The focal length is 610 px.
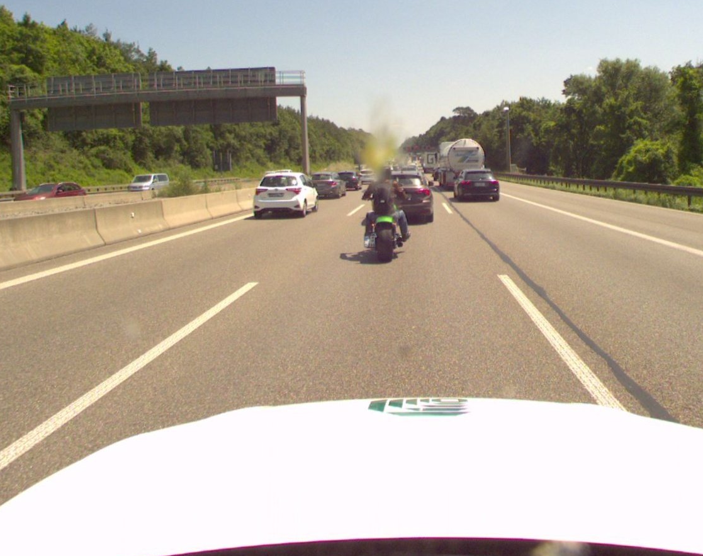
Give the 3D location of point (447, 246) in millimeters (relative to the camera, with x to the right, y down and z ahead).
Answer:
(1917, -618, 11875)

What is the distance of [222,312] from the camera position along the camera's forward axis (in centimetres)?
706

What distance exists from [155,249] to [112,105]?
1473 inches

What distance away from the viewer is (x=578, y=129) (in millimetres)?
72619

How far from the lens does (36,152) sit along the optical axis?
58937 millimetres

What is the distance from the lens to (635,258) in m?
9.76

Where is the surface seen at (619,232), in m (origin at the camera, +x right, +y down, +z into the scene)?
(6.20, -1.02, 13.55)

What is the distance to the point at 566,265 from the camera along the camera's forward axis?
9335mm

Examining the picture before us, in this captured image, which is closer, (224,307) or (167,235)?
(224,307)

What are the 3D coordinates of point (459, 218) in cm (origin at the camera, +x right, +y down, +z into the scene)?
(330, -175, 1811)

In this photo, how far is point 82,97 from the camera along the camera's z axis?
146 feet

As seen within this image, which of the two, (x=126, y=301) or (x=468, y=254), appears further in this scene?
(x=468, y=254)

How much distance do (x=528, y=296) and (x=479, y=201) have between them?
806 inches

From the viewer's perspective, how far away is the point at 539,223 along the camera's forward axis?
52.4 ft

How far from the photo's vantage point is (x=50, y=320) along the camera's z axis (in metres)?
7.02

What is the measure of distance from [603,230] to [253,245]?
316 inches

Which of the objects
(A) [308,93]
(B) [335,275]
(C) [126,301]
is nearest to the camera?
(C) [126,301]

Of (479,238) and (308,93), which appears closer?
(479,238)

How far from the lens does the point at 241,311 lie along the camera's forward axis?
7054mm

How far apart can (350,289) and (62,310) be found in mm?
3345

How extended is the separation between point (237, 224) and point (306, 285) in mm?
10555

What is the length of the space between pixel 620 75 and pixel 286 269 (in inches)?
2424

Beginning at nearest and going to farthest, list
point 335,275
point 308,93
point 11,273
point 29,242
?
point 335,275 → point 11,273 → point 29,242 → point 308,93
